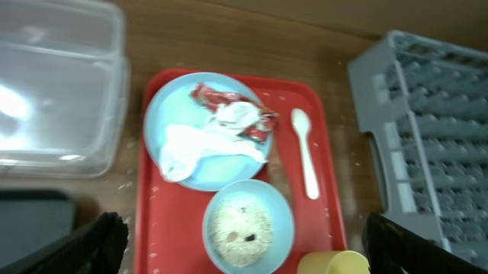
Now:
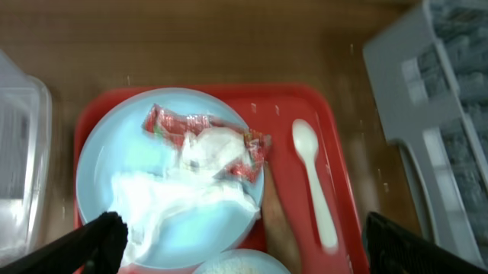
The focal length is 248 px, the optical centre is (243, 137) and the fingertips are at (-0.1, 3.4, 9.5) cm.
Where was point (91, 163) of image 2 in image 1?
[154, 114]
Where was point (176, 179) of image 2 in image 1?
[210, 133]
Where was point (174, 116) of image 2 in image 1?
[213, 91]
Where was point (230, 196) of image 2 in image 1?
[246, 151]
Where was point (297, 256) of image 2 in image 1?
[290, 195]
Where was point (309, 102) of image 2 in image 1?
[305, 97]
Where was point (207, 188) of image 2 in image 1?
[232, 142]
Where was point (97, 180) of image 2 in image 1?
[157, 127]
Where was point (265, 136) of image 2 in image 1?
[274, 113]
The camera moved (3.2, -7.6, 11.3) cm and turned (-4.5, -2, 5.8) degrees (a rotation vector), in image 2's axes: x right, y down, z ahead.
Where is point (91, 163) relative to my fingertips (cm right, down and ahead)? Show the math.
Same point in image 1: (154, 114)
Lens distortion: small
Without the rotation = (154, 114) rotated by (4.5, 2, -5.8) degrees = (160, 103)
Parallax in x = 160 − 91 = 69 px
Pixels from centre = 160 − 243 = -83 px
Depth = (focal length × move right − pixels from centre × move ahead) ÷ parallax = (248 × 3.2 − (-83) × 11.3) ÷ 69 = (793.6 − (-937.9)) ÷ 69 = 1731.5 ÷ 69 = 25.1 cm
Right of the camera ≈ -15.6 cm
Down from the camera ≈ 2.6 cm
From the fingertips = (right, down, depth) − fingertips = (-15.6, 2.6, 25.1) − (-0.1, 3.4, 9.5) = (-15.5, -0.8, 15.6) cm
Would the fingertips close on that exact spot? no
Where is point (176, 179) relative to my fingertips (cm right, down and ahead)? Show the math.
Same point in image 1: (210, 133)
Lens distortion: small
Without the rotation = (210, 133) rotated by (4.5, 2, -5.8) degrees = (217, 116)
Parallax in y = 116 − 179 = -63 px
Pixels from centre = 116 − 137 = -21 px
Depth = (focal length × move down − pixels from centre × move ahead) ÷ parallax = (248 × (-7.6) − (-21) × 11.3) ÷ (-63) = (-1884.8 − (-237.3)) ÷ (-63) = -1647.5 ÷ (-63) = 26.2 cm
Right of the camera = (x − centre x) × depth ÷ focal length = (176 − 243) × 26.2 ÷ 248 = -7.1 cm
Down from the camera = (y − centre y) × depth ÷ focal length = (179 − 137) × 26.2 ÷ 248 = 4.4 cm
From the fingertips = (right, down, depth) − fingertips = (-7.1, 4.4, 26.2) − (-0.1, 3.4, 9.5) = (-7.0, 1.0, 16.7) cm
Would the fingertips close on that exact spot? no
